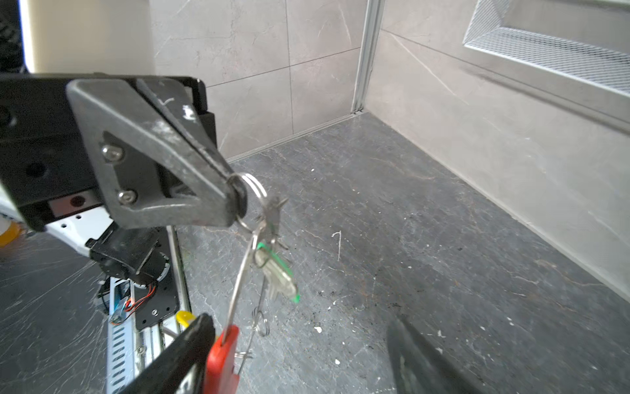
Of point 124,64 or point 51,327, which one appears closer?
point 124,64

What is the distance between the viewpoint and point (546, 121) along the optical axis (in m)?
0.433

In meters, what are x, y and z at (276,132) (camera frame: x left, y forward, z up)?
(0.086, 0.777, 0.214)

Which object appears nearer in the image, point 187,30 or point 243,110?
point 187,30

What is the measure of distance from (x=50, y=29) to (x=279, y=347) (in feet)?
1.361

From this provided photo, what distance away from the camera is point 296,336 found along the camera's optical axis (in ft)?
1.243

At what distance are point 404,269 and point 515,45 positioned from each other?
41.6cm

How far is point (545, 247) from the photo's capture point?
1.526 feet

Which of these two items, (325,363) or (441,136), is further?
(441,136)

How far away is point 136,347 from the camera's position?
373 millimetres

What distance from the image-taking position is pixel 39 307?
0.417m

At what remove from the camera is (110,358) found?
365 mm

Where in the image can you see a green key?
(276, 269)

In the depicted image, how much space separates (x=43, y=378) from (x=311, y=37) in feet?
2.878

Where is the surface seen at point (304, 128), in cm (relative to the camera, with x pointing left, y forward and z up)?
(-1.1, 82.6, 24.2)

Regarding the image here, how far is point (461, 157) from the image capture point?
0.597 meters

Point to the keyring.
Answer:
[243,273]

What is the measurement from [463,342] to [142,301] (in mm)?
569

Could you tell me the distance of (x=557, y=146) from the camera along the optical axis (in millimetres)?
430
